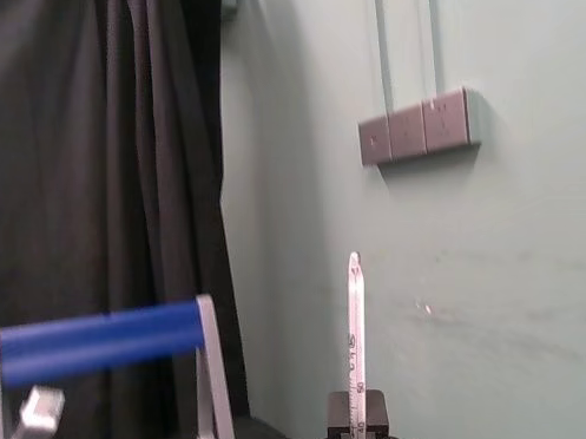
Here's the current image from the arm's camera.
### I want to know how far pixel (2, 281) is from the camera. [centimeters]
Roughly 121.8 centimeters.

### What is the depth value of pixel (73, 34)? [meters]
Estimated at 1.290 meters.

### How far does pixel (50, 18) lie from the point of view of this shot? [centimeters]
About 127.3 centimeters.

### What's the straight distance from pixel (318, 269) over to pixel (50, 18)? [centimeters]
~95.9 centimeters

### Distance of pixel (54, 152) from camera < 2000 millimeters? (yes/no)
yes

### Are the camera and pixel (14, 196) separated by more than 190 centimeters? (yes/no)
no

